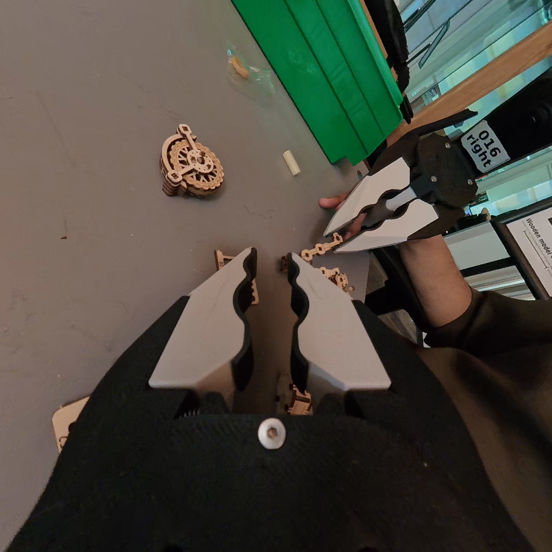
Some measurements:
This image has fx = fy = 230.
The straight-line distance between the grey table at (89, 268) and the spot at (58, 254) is 0.5 inches.
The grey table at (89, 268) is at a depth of 4.0 inches.
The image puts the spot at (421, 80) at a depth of 156.5 inches.
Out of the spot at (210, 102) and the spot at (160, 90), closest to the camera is the spot at (160, 90).
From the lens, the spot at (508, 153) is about 7.3 inches away.
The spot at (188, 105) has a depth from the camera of 6.9 inches.
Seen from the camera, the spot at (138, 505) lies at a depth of 1.6 inches.
